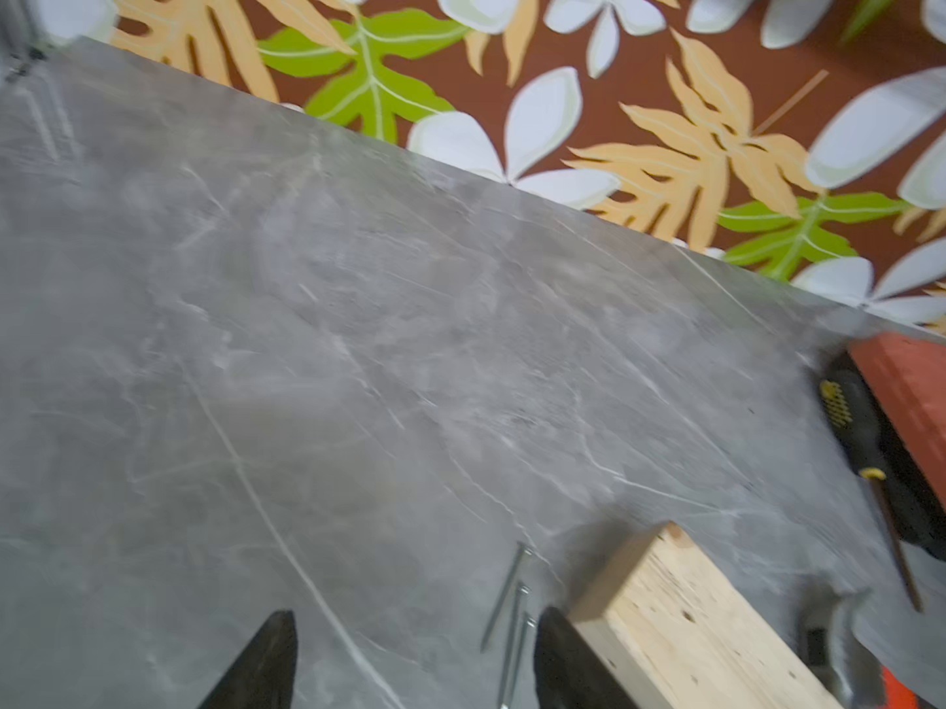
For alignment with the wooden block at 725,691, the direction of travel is right.
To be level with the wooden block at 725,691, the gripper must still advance 6.2 cm.
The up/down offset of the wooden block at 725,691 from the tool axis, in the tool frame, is 12.4 cm down.
